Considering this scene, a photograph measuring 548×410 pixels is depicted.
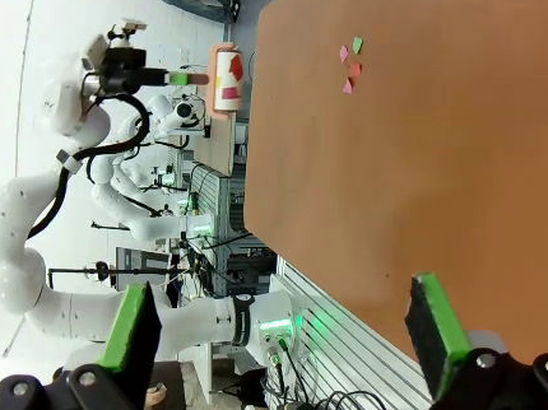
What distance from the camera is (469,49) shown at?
0.448m

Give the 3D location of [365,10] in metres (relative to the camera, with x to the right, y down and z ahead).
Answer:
(0.143, -0.306, 0.674)

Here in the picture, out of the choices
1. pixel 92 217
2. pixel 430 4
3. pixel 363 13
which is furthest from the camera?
pixel 92 217

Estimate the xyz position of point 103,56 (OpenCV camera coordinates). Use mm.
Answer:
(-328, -279, 811)

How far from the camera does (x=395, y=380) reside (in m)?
0.703

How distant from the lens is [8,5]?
3.259 meters

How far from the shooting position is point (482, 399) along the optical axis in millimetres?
88

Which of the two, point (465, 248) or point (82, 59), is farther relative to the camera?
point (82, 59)

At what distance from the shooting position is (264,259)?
7.591ft

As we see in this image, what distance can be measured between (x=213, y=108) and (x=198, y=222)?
163.6 centimetres

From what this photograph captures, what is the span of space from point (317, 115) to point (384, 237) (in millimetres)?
323

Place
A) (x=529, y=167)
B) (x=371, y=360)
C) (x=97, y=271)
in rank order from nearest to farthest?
(x=529, y=167), (x=371, y=360), (x=97, y=271)

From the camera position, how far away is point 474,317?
43.4 centimetres

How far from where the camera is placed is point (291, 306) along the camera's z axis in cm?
109.9

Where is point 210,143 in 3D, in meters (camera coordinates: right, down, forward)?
(-0.329, -0.320, 2.373)

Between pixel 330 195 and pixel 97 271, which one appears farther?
pixel 97 271

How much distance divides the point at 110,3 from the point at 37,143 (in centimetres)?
136.8

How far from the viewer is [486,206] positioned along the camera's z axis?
1.401ft

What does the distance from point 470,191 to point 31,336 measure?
14.431 ft

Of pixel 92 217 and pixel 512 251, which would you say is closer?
pixel 512 251

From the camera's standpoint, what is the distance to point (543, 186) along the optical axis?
1.169ft

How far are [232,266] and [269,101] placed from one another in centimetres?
122.2

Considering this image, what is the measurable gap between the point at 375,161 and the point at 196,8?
3.638 metres
